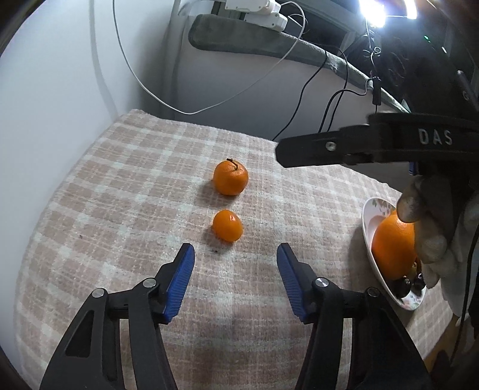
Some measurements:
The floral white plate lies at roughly 22 cm from the camera.
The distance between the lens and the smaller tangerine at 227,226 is 15 cm.
